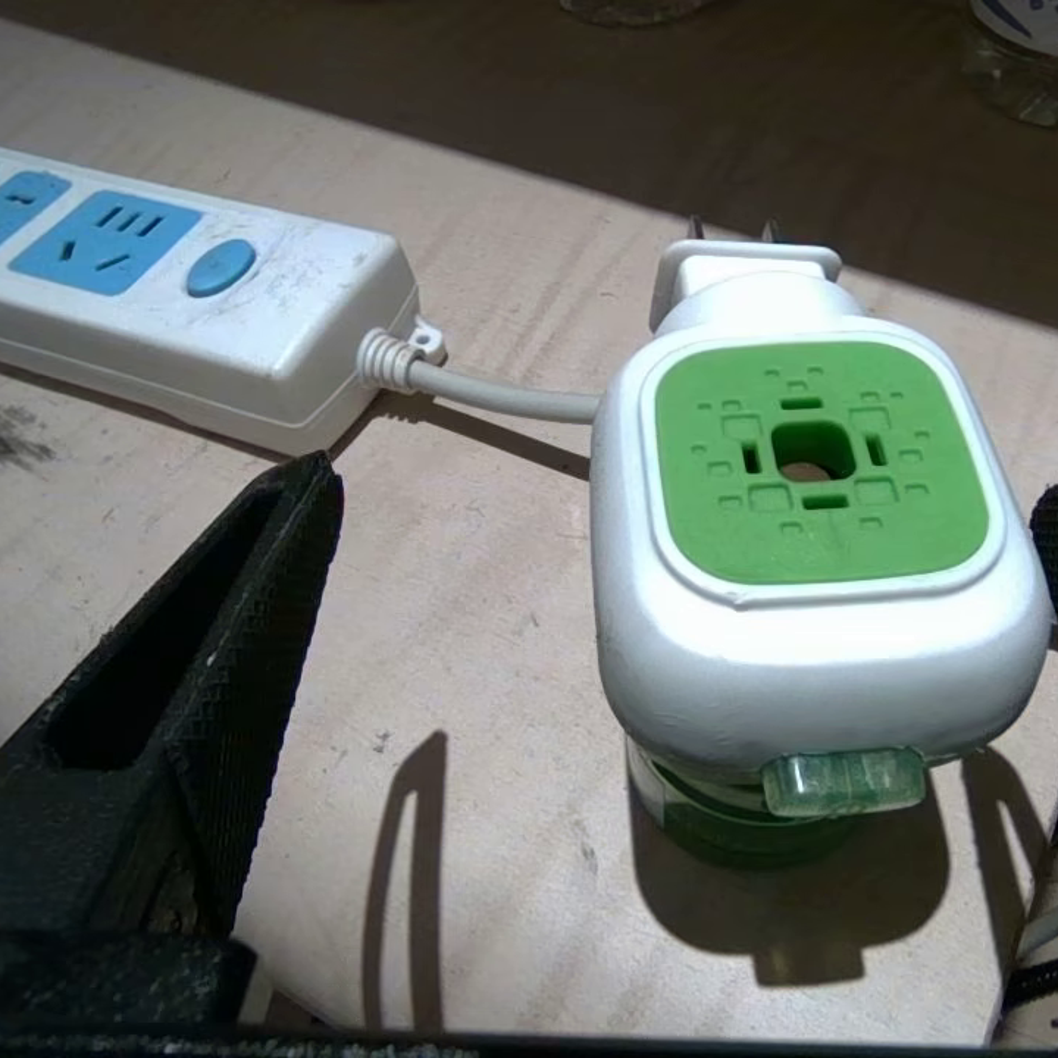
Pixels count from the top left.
### Is the repellent plug-in closer to the image's left edge than to its right edge?
No

### Counting items across the picture from one side, which side, left or right, should you count from for the round button at (218, 269) to be counted before the repellent plug-in?
Left

### If you crop this photo from the bottom edge upward, is the repellent plug-in the last of the two to be cut away, compared with the round button at (218, 269)?
No

### If y grows downward from the top of the photo, does the round button at (218, 269) have a smaller y than the repellent plug-in?
Yes

